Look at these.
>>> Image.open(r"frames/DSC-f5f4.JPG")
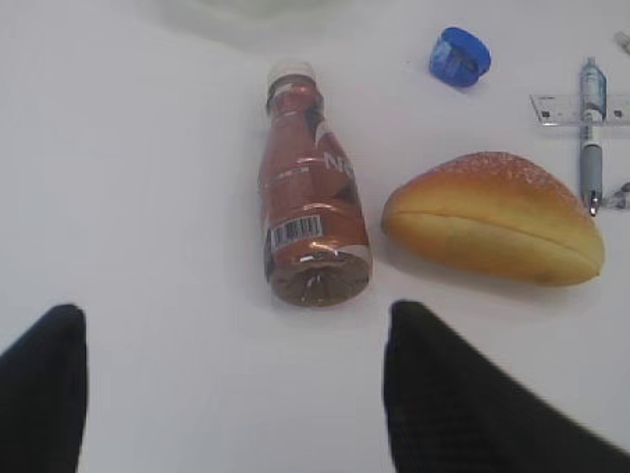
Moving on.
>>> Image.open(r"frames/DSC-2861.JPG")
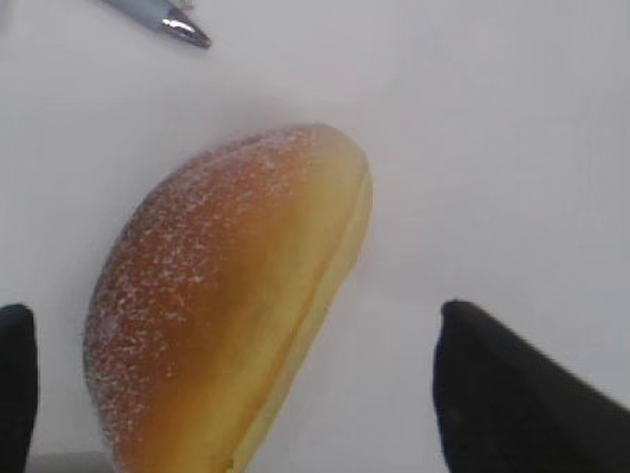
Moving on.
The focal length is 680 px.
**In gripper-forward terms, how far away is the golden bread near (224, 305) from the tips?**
Along the tool axis, the golden bread near (224, 305) sits beyond the tool tip by 0.044 metres.

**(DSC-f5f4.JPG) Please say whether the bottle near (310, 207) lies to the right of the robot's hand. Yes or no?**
Yes.

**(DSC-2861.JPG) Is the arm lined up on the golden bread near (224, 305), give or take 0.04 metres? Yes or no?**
Yes.

